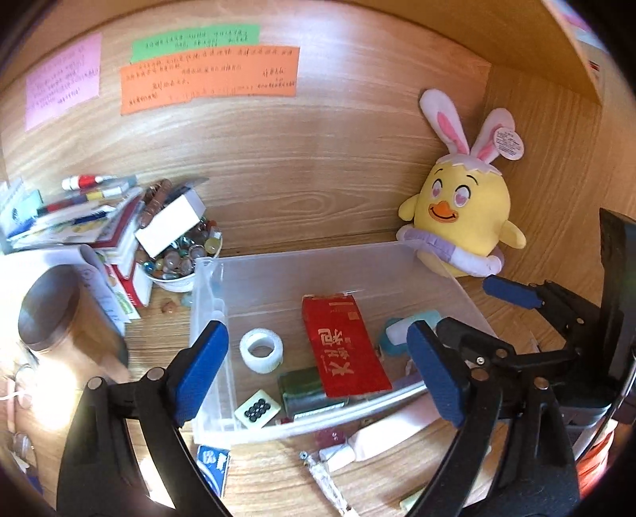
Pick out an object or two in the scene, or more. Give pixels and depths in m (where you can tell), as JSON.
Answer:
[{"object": "red packet", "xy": [343, 350], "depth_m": 0.201}, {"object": "clear plastic bin", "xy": [210, 278]}, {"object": "brown jar", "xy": [52, 313]}, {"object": "white tape roll", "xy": [260, 350], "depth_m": 0.215}]

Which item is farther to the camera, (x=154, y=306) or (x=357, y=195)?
(x=357, y=195)

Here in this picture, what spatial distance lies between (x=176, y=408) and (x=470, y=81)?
0.484m

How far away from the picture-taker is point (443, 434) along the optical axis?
0.559 ft

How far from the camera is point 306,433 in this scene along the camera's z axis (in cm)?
17.3

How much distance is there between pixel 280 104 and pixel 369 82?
11.6cm

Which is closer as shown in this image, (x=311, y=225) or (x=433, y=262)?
(x=433, y=262)

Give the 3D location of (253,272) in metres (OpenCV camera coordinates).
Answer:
(-0.064, 0.015, 0.236)

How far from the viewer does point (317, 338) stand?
0.212 m

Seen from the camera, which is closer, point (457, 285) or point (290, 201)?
point (457, 285)

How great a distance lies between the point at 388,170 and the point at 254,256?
243 millimetres

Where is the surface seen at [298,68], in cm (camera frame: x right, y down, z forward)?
(-2.2, -21.3, 21.6)

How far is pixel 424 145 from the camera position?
32.9 cm

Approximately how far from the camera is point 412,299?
0.304 meters

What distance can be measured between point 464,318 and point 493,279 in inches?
2.45

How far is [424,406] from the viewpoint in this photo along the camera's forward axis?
0.195 m

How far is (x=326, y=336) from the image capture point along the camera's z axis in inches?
8.49

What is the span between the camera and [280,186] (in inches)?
12.26
